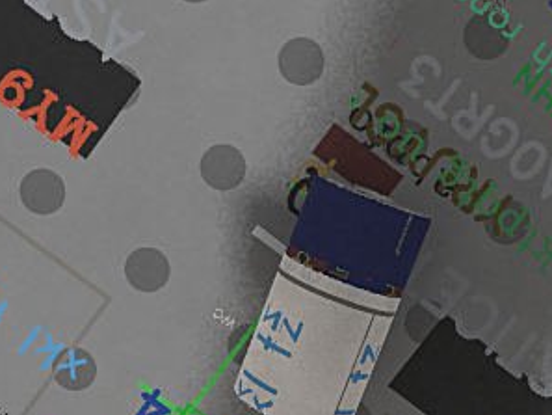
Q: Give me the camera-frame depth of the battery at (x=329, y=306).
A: 23.6cm
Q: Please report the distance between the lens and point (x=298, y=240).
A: 24.4cm
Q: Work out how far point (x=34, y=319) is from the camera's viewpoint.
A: 27.5cm
